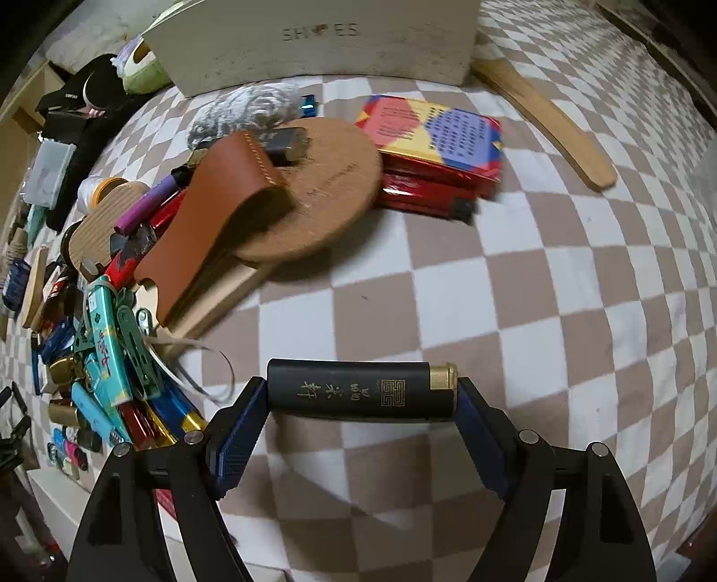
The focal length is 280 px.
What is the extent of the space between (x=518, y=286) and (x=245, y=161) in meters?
0.15

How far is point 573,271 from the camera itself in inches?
4.97

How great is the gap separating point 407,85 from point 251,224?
17.4cm

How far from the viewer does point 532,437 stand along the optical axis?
6.6 centimetres

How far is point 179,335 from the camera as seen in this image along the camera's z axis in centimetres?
12.9

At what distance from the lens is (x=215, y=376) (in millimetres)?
134

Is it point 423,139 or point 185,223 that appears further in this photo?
point 423,139

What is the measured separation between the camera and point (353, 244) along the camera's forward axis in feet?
0.46

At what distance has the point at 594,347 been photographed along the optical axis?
115 millimetres

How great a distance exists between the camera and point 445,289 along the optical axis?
0.433ft

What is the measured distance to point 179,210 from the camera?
0.376 ft

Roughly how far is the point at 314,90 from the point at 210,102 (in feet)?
0.38

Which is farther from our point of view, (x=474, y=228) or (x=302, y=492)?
(x=474, y=228)

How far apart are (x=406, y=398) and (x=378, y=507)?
0.211 feet

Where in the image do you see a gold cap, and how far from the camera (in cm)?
(443,377), 10.3 cm

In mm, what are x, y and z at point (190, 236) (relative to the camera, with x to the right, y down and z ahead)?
(-83, -35, 113)

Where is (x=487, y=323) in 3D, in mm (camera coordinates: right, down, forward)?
(62, 7, 126)
